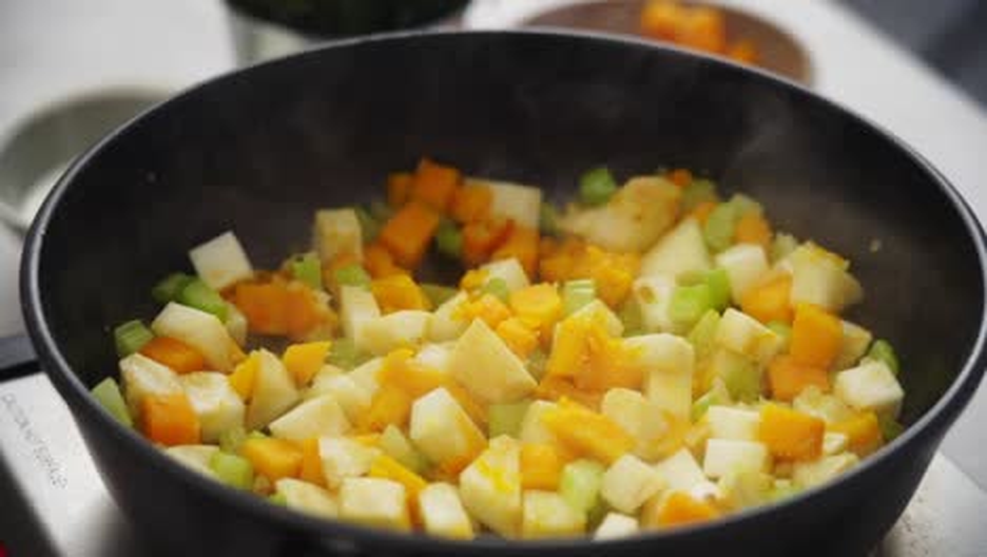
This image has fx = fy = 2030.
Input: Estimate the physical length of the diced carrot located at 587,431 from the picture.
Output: 2.5cm
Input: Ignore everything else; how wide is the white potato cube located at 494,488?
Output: 1.5cm
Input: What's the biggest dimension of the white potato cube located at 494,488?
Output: 2.4cm
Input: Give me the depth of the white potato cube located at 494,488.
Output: 52.0cm
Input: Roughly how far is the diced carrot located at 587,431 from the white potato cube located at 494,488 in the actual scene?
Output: 3.3cm
